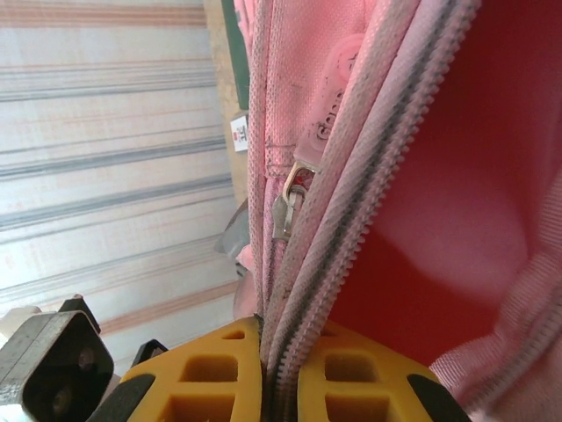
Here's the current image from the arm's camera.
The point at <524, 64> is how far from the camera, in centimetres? About 10.6 cm.
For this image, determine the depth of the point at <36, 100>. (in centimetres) That's 52.7 cm.
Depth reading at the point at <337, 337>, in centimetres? Depth: 7.9 cm.
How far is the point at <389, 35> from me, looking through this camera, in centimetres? Around 5.8 cm.
